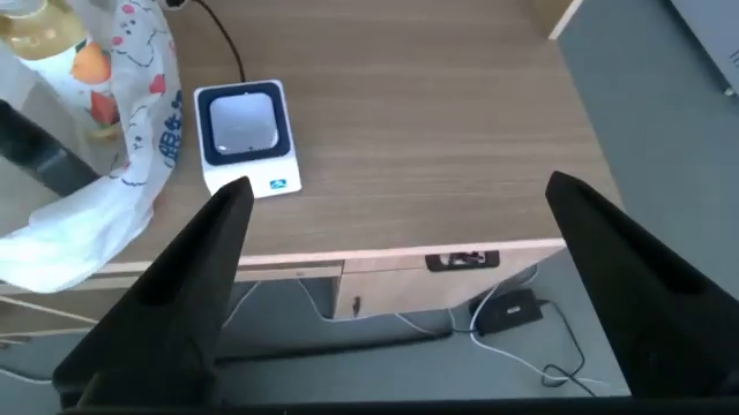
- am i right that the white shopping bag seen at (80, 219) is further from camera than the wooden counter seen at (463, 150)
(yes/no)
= no
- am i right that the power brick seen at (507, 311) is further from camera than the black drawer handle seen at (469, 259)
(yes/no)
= yes
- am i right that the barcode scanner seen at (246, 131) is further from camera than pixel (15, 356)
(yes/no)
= no
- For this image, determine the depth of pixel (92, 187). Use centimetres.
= 31.4
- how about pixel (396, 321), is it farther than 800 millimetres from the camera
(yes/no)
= yes
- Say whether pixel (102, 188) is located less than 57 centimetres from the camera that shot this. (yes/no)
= yes
